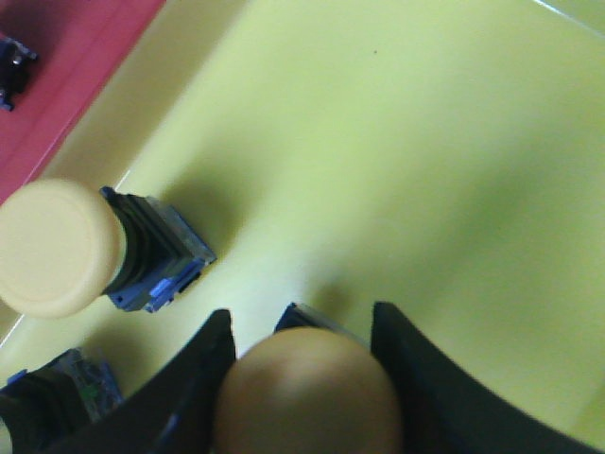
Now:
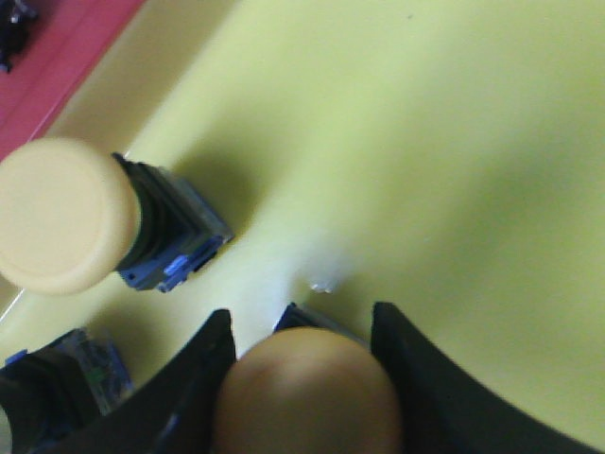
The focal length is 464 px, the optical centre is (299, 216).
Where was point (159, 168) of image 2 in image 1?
[146, 198]
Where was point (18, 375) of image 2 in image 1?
[18, 392]
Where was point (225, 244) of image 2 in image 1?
[208, 265]
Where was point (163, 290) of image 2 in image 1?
[150, 311]
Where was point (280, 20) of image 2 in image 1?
[256, 60]
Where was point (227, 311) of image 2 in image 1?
on the gripper
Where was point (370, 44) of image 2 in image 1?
[337, 81]
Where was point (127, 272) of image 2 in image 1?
[115, 295]
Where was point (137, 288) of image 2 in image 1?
[125, 310]
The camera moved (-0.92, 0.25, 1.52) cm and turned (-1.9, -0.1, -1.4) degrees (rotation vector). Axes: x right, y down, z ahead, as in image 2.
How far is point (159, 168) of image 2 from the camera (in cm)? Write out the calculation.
Same point in image 1: (146, 198)
Lens distortion: small
With the camera's turn undone = (146, 198) rotated by (1.9, 0.1, 1.4) degrees = (147, 179)
Shift in x = 147 − 159 = -12 px
Pixels from centre = 147 − 299 = -152 px
Depth = (focal length × move right − pixels from centre × move ahead) ÷ shift = (464 × (-0.92) − (-152) × 1.52) ÷ (-12) = (-426.88 − (-231.04)) ÷ (-12) = -195.84 ÷ (-12) = 16.3 cm
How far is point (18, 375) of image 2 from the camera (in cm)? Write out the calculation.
Same point in image 1: (18, 392)
Lens distortion: small
With the camera's turn undone = (18, 392) rotated by (1.9, 0.1, 1.4) degrees = (18, 368)
Shift in y = 368 − 375 = -7 px, too small to triangulate
Estimated depth ≈ 14.3 cm
